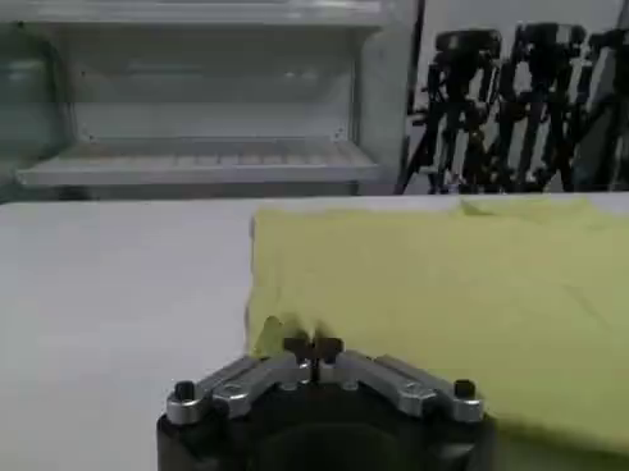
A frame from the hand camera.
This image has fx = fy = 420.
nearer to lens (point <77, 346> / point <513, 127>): point <77, 346>
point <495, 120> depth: 125 cm
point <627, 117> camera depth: 129 cm
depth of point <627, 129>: 129 cm
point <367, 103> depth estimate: 122 cm
